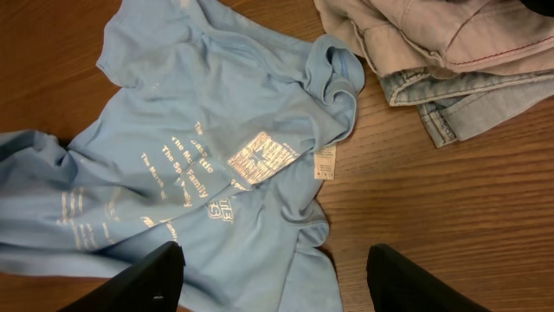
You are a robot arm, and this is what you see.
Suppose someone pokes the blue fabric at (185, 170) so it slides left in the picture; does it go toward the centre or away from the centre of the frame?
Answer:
Away from the centre
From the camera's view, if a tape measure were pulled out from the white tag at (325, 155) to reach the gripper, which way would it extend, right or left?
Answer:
Left
